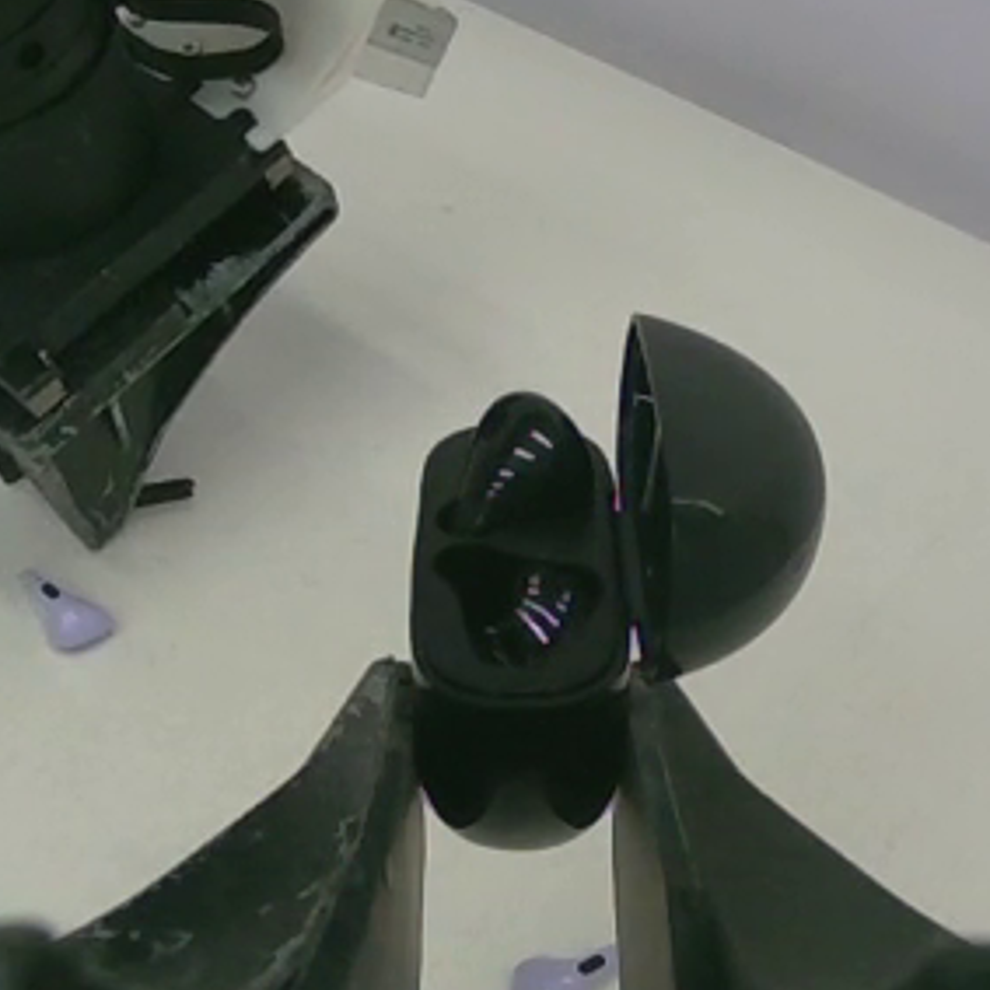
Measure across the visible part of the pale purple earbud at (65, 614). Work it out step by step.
Real size ≈ 2.8 cm
Edge pixels: (24, 573), (96, 645)
Size in the image = √((96 - 24)² + (645 - 573)²) = 102 px
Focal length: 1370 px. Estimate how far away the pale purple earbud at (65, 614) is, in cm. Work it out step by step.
Distance from the camera = focal length · real size / size in the image = 1370 · 2.8 / 102 = 37.6 cm
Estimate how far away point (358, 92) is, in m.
0.62
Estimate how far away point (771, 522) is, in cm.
12.0
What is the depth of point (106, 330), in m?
0.31
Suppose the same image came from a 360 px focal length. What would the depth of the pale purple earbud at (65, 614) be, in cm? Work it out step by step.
Distance from the camera = focal length · real size / size in the image = 360 · 2.8 / 102 = 9.9 cm
